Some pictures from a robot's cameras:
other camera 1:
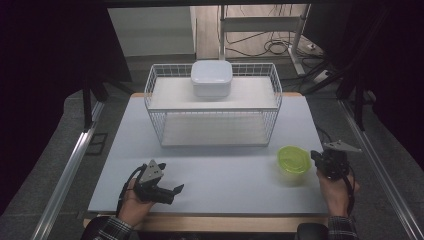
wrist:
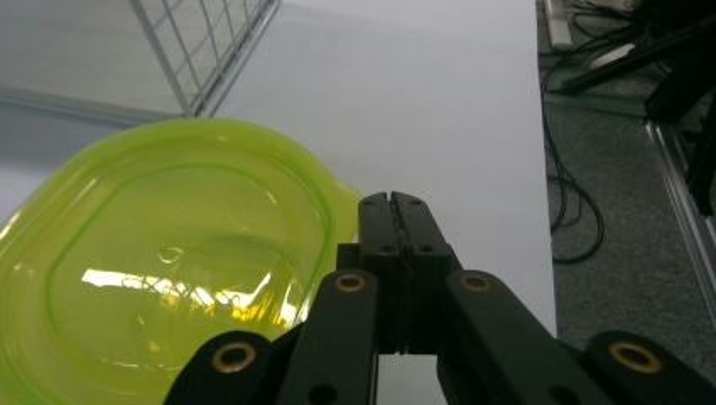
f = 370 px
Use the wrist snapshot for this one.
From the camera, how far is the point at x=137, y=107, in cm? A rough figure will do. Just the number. 21
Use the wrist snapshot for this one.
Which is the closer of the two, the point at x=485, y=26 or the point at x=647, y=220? point at x=485, y=26
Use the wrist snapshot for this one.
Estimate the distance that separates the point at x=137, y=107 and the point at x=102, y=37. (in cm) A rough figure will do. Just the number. 8
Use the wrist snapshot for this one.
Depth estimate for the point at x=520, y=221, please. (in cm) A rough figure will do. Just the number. 19
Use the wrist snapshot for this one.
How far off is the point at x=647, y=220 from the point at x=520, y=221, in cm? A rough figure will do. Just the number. 101
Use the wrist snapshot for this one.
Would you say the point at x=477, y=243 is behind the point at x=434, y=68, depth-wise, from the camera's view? no
